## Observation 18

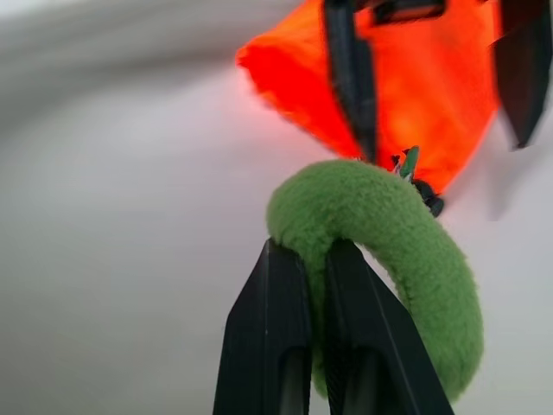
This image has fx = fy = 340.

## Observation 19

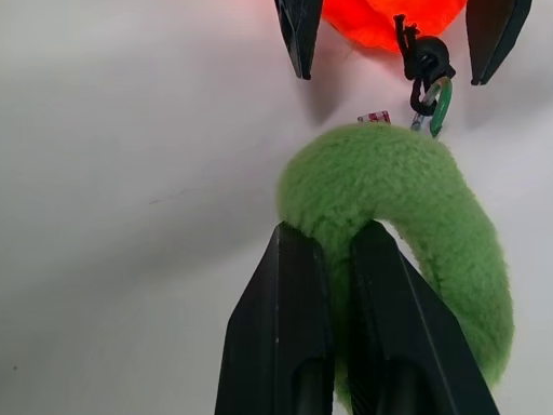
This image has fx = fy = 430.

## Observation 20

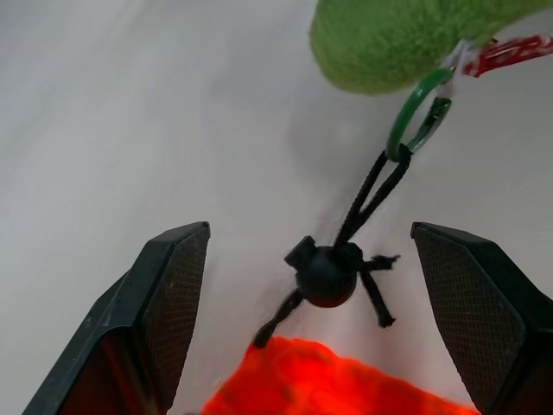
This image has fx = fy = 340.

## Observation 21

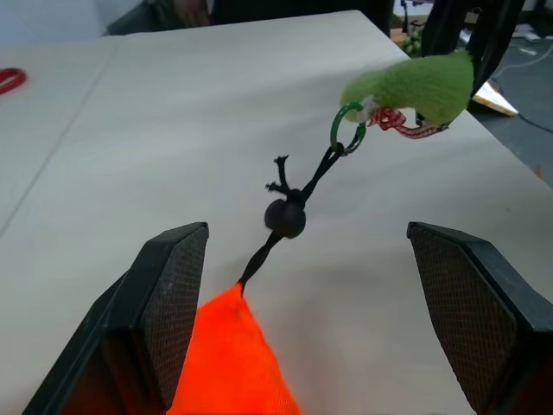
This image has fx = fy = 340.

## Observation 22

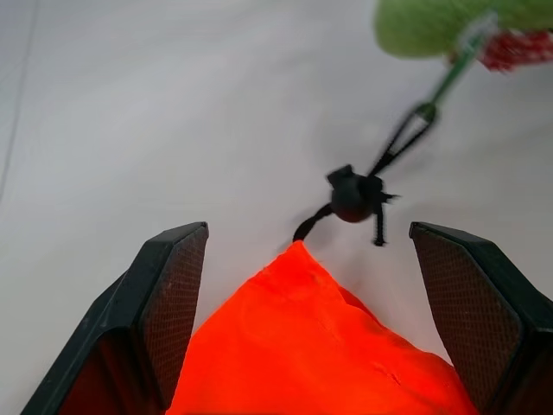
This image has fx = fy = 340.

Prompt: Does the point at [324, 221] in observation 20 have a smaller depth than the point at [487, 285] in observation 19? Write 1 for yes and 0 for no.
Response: 0

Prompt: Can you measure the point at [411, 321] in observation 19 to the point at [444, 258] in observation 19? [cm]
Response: 2.4 centimeters

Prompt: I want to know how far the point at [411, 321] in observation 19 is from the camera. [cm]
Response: 6.4 centimeters

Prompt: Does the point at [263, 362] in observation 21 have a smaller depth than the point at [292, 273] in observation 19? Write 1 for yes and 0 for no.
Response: 0

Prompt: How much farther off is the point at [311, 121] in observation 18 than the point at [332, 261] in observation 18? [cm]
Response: 13.2 centimeters

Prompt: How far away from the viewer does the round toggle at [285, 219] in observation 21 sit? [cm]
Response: 15.0 centimeters

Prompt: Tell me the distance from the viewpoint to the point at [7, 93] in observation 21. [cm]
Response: 42.8 centimeters

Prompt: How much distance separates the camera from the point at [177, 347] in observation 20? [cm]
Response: 7.3 centimeters

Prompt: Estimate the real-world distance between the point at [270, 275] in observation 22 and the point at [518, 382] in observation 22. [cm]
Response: 8.8 centimeters

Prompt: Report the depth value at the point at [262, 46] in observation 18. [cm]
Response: 17.9 centimeters

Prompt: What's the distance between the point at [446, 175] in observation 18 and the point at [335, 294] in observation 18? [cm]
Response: 16.2 centimeters

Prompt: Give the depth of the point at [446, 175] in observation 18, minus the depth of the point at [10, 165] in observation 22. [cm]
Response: -6.8 centimeters

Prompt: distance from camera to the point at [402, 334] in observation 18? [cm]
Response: 6.2 centimeters

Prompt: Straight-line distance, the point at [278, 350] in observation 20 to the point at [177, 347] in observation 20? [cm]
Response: 6.5 centimeters

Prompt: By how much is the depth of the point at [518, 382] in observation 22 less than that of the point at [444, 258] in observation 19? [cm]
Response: 2.3 centimeters

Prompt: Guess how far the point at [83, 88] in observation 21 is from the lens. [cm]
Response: 42.5 centimeters

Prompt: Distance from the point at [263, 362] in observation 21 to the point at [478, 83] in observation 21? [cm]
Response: 15.6 centimeters

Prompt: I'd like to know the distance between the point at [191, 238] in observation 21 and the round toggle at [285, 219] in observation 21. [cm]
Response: 6.8 centimeters

